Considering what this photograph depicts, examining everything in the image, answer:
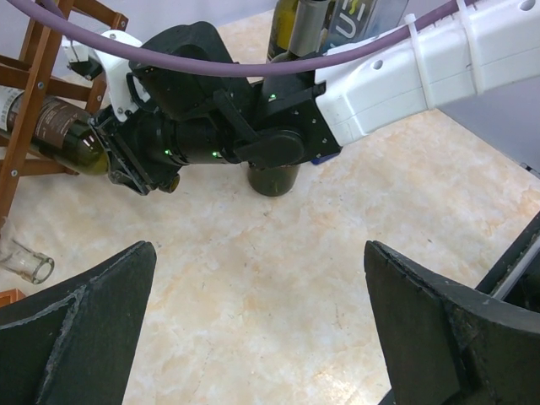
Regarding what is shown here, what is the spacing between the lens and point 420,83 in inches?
9.67

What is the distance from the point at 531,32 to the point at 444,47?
4.5 centimetres

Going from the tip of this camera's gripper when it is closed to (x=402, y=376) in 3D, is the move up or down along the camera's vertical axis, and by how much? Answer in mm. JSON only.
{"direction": "down", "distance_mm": 33}

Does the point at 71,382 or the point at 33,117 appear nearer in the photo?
the point at 71,382

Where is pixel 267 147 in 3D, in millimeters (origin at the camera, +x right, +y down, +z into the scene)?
(-3, -44, 291)

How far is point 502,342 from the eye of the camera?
0.066 m

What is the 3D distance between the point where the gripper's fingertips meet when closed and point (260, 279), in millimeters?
329

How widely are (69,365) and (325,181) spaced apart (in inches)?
20.52

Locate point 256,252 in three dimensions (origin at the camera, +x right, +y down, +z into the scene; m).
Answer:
(-0.018, 0.067, 0.489)

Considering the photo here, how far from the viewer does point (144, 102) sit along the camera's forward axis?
353mm

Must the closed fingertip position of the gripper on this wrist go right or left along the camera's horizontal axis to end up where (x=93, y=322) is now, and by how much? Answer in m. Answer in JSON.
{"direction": "left", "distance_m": 0.041}

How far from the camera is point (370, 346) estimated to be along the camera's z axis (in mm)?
440

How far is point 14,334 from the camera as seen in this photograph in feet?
0.205

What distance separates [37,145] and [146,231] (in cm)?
16.8

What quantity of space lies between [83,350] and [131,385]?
34.3cm

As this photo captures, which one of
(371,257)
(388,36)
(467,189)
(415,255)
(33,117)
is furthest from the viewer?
(467,189)

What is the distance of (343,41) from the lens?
1.456 ft

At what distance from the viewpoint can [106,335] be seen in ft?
0.329

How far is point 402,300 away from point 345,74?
19.0 cm

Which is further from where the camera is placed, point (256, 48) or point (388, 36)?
point (256, 48)

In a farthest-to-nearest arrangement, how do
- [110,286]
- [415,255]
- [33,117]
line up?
1. [415,255]
2. [33,117]
3. [110,286]

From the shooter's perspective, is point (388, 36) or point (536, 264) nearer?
point (388, 36)

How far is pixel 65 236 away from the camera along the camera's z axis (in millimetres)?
459

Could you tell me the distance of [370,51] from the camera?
0.835 ft

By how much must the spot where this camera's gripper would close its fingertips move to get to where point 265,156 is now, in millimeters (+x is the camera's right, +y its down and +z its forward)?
(1, -57, 150)

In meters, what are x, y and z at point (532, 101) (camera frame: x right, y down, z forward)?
(0.484, -0.186, 0.680)

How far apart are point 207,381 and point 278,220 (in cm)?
22.9
